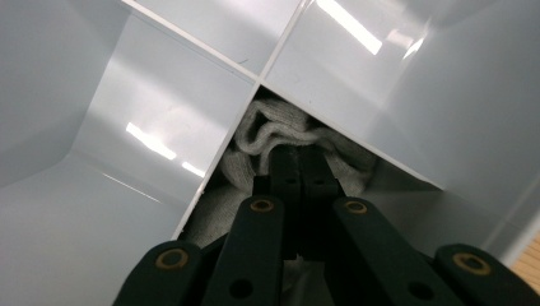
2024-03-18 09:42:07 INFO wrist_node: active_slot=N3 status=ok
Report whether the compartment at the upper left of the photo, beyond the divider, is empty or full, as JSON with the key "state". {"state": "empty"}
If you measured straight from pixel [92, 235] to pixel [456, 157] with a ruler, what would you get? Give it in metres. approx. 0.124 m
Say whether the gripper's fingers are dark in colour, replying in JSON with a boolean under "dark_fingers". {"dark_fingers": true}
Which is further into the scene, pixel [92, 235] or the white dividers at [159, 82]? the white dividers at [159, 82]
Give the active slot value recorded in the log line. N3
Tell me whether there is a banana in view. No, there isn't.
